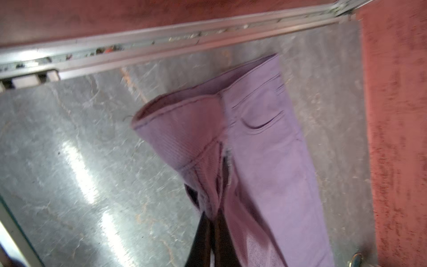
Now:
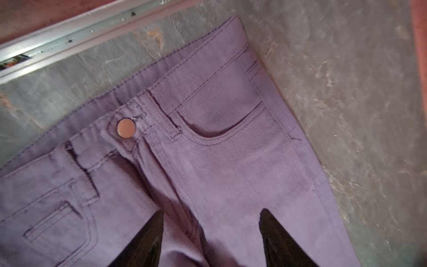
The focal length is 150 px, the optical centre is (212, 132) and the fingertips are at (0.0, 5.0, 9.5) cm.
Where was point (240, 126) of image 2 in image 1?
[268, 125]
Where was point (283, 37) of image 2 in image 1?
[297, 73]
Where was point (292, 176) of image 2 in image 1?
[294, 166]
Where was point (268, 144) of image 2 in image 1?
[283, 140]
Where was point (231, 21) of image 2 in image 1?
[275, 56]
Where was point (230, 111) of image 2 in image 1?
[264, 113]
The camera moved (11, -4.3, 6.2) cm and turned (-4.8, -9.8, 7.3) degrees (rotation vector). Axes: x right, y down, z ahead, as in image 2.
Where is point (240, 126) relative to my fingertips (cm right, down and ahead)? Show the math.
Match in image 1: (268, 125)
Lens distortion: small
Corrected for the turn = (268, 125) rotated by (4.8, 9.8, -7.3) degrees = (298, 102)
Parallax in x = 298 − 240 = 58 px
Pixels from centre = 298 − 212 = 86 px
Depth = (focal length × move right − pixels from centre × move ahead) / parallax = (150 × 11 − 86 × 6.2) / 58 = (1650 − 533.2) / 58 = 1116.8 / 58 = 19.3 cm
Right of the camera = (x − centre x) × depth / focal length = (240 − 212) × 19.3 / 150 = 3.6 cm
Down from the camera = (y − centre y) × depth / focal length = (126 − 132) × 19.3 / 150 = -0.8 cm
From the fingertips = (right, down, depth) − fingertips = (3.6, -0.8, 19.3) − (0.0, 5.0, 9.5) = (3.6, -5.8, 9.8) cm
If I closed now, would that point be between the fingertips? no
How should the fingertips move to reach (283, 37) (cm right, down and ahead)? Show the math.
Match in image 1: (297, 73)
Lens distortion: small
Corrected for the turn = (297, 73) rotated by (4.8, 9.8, -7.3) degrees = (329, 35)
Parallax in x = 329 − 283 = 46 px
Pixels from centre = 329 − 212 = 117 px
Depth = (focal length × move right − pixels from centre × move ahead) / parallax = (150 × 11 − 117 × 6.2) / 46 = (1650 − 725.4) / 46 = 924.6 / 46 = 20.1 cm
Right of the camera ≈ 9.6 cm
Down from the camera ≈ -11.9 cm
From the fingertips = (right, down, depth) − fingertips = (9.6, -11.9, 20.1) − (0.0, 5.0, 9.5) = (9.6, -16.9, 10.6) cm
If I closed now, would that point be between the fingertips? no
